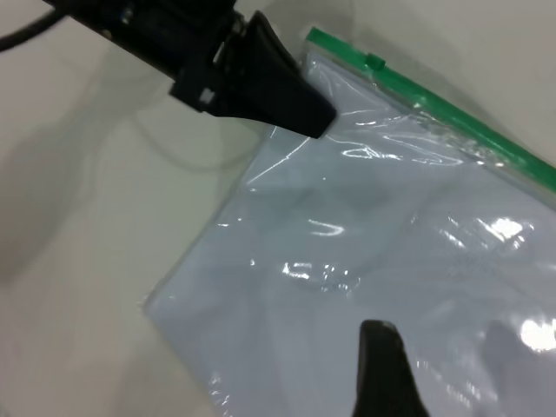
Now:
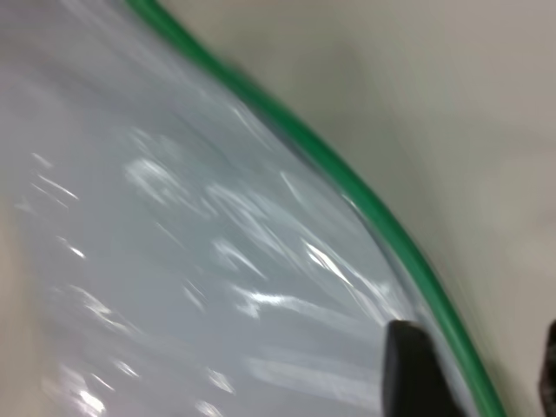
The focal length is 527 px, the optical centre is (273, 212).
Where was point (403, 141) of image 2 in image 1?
out of view
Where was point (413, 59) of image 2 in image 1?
out of view
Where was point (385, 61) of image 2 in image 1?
out of view
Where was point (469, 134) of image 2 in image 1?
out of view
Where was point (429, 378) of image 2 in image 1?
on the gripper
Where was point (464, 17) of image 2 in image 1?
out of view
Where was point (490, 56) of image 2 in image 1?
out of view
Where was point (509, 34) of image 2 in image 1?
out of view
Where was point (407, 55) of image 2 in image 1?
out of view
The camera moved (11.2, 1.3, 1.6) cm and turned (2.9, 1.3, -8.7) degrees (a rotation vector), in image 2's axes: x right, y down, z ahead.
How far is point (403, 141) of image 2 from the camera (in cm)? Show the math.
In image 1: out of view, so can't triangulate
Estimated depth ≈ 25.9 cm
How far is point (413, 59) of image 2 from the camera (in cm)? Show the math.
In image 1: out of view, so can't triangulate
Estimated depth ≈ 26.6 cm
